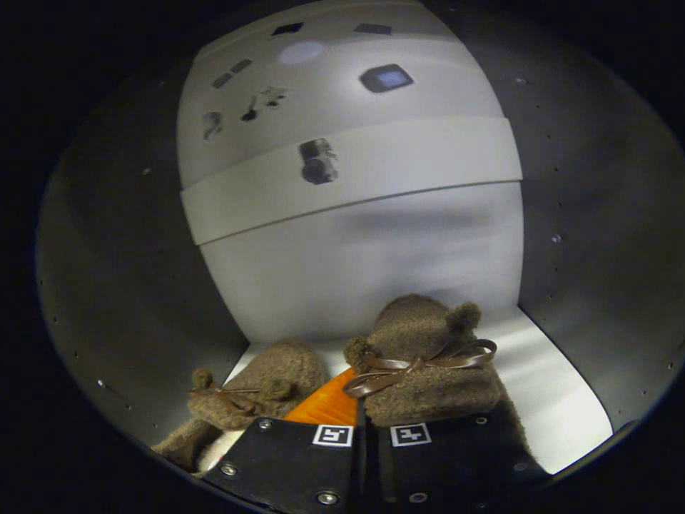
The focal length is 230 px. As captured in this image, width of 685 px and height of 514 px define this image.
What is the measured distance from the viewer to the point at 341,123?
0.558 feet

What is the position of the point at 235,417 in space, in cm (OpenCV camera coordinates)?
(-6.6, 10.3, 9.2)

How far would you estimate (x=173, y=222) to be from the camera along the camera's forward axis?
196 mm

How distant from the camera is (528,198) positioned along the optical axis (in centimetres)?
15.1

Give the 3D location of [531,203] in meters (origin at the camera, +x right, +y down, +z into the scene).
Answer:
(0.160, -0.057, 0.147)

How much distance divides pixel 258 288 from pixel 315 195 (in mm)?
125

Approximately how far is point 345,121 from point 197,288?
236mm

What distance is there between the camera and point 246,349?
26.5 centimetres

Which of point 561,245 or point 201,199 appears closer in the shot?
point 561,245

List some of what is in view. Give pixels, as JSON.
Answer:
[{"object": "cabinet", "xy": [570, 371]}]

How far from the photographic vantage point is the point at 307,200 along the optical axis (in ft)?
0.639

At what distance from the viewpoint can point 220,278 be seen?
23.8 centimetres

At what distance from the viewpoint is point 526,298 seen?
181 mm

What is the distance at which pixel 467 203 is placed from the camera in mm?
173

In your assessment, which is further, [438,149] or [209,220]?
[209,220]

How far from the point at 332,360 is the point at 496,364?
0.514 feet

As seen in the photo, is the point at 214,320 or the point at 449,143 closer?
the point at 449,143

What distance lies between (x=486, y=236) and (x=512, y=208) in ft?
0.134
